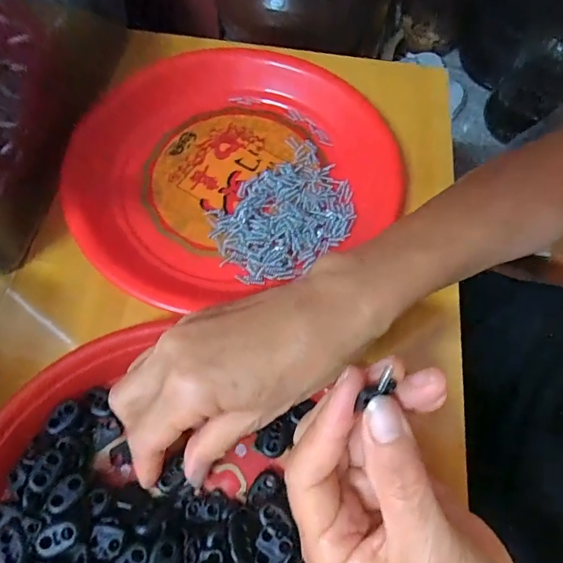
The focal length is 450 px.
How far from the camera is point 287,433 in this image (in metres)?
0.256

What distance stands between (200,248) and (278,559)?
0.192 m

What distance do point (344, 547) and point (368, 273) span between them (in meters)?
0.117

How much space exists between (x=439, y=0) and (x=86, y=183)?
0.854 metres

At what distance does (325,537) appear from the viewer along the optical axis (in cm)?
17.2

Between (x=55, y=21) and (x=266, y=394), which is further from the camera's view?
(x=55, y=21)

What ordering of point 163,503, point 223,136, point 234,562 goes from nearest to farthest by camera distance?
point 234,562
point 163,503
point 223,136

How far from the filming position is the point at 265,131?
0.359 m

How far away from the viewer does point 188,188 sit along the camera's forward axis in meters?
0.334

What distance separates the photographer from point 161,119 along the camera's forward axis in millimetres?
355

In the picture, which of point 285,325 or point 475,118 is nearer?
point 285,325

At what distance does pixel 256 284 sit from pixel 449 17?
87.9 centimetres

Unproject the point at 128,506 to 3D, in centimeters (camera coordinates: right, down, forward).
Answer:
(-7.8, 11.6, 23.3)

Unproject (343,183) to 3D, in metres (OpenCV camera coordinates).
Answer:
(0.046, -0.073, 0.338)

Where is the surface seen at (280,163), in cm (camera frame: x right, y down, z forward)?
(-0.1, -8.9, 34.4)

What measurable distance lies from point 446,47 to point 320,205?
0.860 metres

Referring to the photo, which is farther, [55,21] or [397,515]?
[55,21]

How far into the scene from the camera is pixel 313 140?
356 mm

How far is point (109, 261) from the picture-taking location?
286 millimetres

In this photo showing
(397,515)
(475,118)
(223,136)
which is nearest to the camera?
(397,515)

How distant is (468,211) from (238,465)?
190 mm

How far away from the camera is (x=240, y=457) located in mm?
255

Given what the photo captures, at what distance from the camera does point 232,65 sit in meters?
0.370
